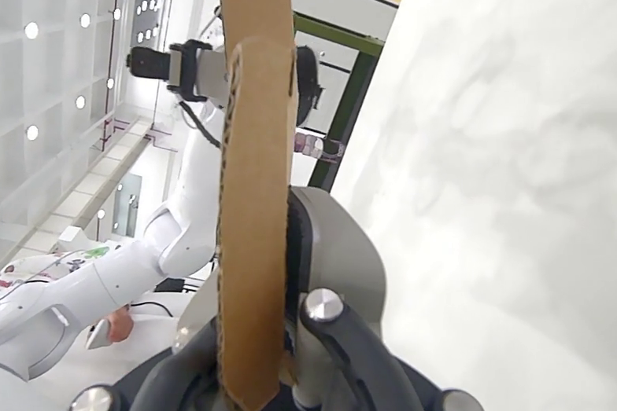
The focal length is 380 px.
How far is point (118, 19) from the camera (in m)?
6.65
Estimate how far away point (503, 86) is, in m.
0.34
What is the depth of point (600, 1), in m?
0.25
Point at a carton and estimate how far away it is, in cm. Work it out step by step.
Location: (252, 169)
Edge pixels: (221, 150), (293, 149)
Span in the image = √((293 − 221)² + (150 − 149)²) = 72 px
Physical span ≈ 1.7 cm
Distance from the camera = focal length × physical span ÷ span in the image = 380 × 1.7 ÷ 72 = 9.0 cm
